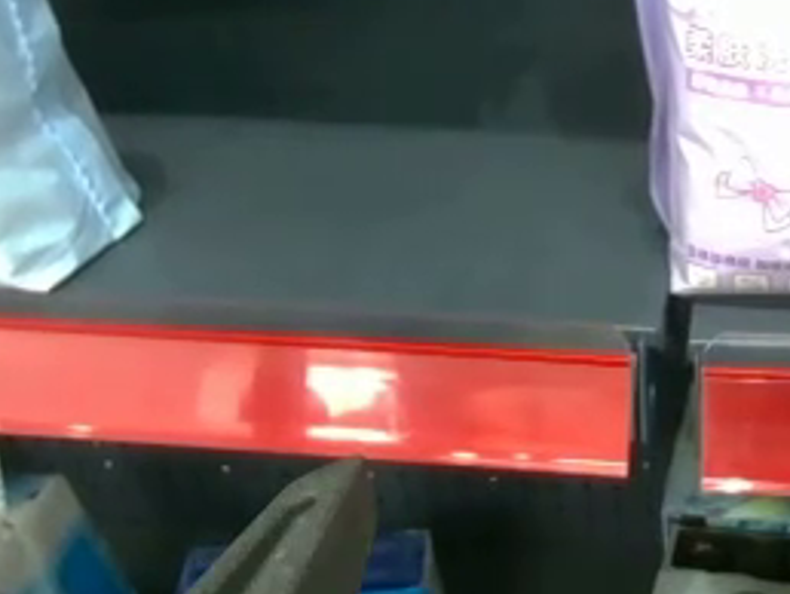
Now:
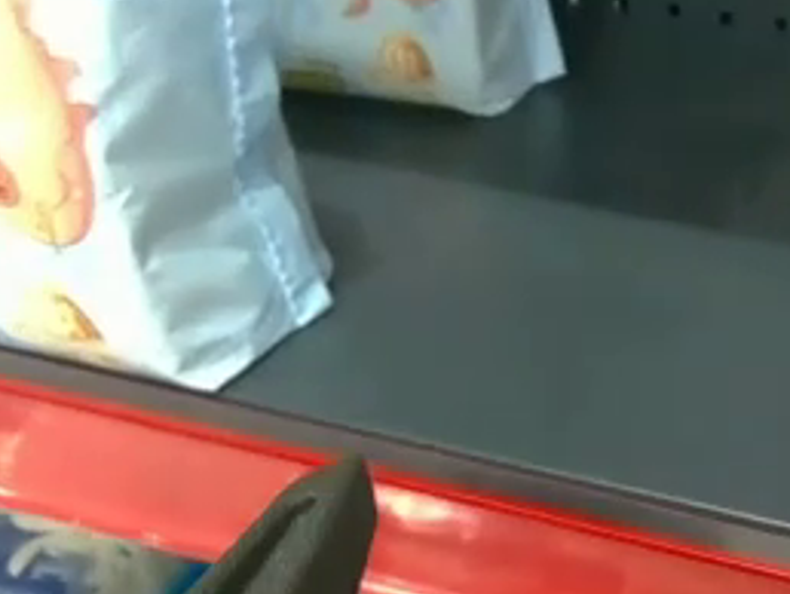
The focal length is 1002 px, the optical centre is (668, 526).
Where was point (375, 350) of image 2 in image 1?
[183, 248]
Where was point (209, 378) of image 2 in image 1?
[41, 280]
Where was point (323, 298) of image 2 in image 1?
[133, 214]
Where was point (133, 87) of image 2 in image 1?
out of view
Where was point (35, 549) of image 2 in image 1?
out of view
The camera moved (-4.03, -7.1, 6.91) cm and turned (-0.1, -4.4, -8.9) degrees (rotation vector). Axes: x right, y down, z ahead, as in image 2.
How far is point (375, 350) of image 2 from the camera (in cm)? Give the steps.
In image 1: (183, 248)
Lens distortion: small
Without the rotation = (183, 248) rotated by (0.1, 4.4, 8.9) degrees = (321, 191)
Shift in y = 191 − 350 = -159 px
Pixels from centre = 191 − 526 = -335 px
Depth = (focal length × move down − pixels from centre × move ahead) / shift = (1002 × (-7.1) − (-335) × 6.91) / (-159) = (-7114.2 − (-2314.85)) / (-159) = -4799.35 / (-159) = 30.2 cm
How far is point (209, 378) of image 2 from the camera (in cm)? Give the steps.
In image 1: (41, 280)
Lens distortion: small
Without the rotation = (41, 280) rotated by (0.1, 4.4, 8.9) degrees = (186, 204)
Shift in y = 204 − 378 = -174 px
Pixels from centre = 204 − 526 = -322 px
Depth = (focal length × move down − pixels from centre × move ahead) / shift = (1002 × (-7.1) − (-322) × 6.91) / (-174) = (-7114.2 − (-2225.02)) / (-174) = -4889.18 / (-174) = 28.1 cm
